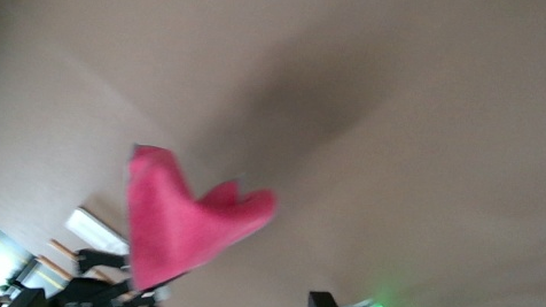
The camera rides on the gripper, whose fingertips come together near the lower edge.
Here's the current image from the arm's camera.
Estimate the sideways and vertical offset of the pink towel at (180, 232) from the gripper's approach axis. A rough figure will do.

left: 2 cm; down: 8 cm

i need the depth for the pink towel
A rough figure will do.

47 cm

